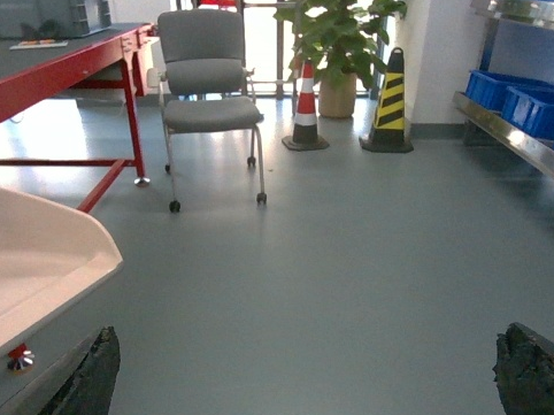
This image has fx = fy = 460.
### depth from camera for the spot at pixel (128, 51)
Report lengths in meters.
2.340 meters

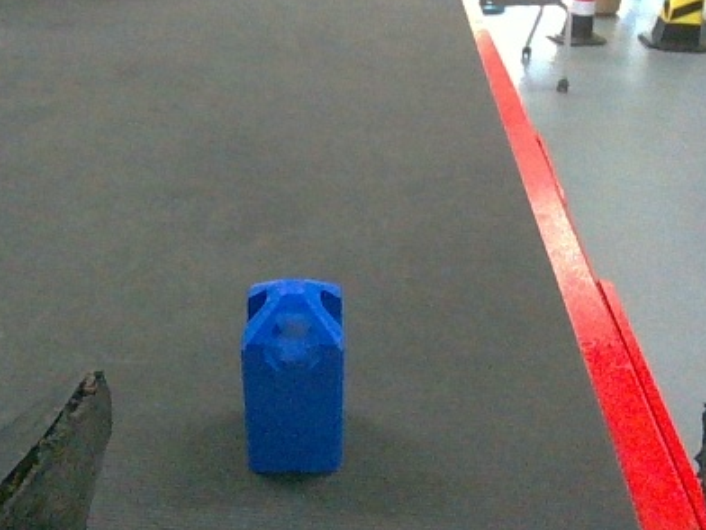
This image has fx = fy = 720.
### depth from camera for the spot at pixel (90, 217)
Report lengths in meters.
0.565 meters

